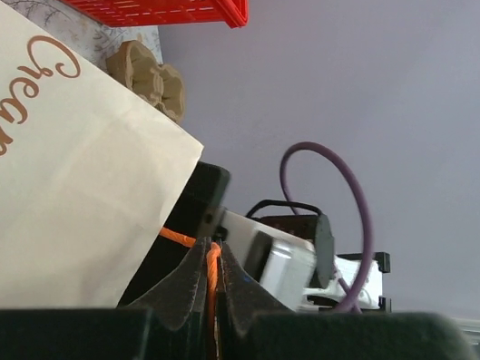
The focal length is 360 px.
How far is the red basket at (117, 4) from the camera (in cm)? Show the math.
True size ≈ 26.6 cm
Edges: (69, 5), (247, 5)
Apparent size = 247 - 69 = 178 px
Depth = focal length * true size / apparent size = 360 * 26.6 / 178 = 53.8 cm
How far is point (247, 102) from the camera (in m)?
0.818
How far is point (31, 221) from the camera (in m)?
0.137
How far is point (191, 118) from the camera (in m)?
0.870
